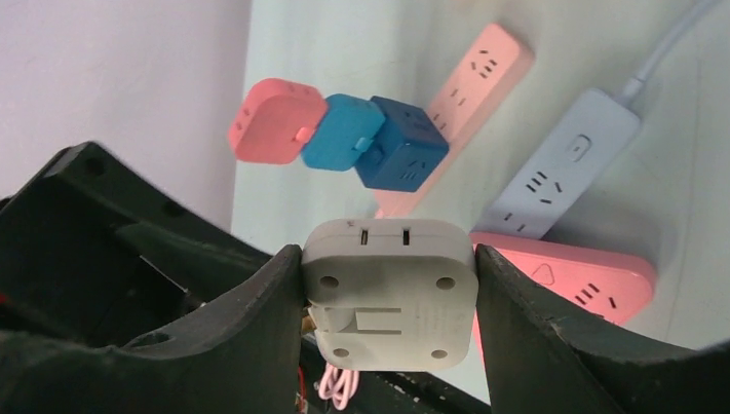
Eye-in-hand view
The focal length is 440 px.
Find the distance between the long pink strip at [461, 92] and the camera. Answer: 373 millimeters.
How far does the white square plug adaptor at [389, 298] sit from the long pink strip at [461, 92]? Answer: 277 millimeters.
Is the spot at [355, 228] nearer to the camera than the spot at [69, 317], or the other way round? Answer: The spot at [355, 228].
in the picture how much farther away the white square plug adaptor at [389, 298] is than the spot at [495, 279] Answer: 27 millimeters.
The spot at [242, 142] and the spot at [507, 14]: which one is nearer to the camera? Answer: The spot at [242, 142].
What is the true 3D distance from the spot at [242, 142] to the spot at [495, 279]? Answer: 233 millimeters.
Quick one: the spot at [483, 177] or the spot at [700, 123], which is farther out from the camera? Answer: The spot at [483, 177].
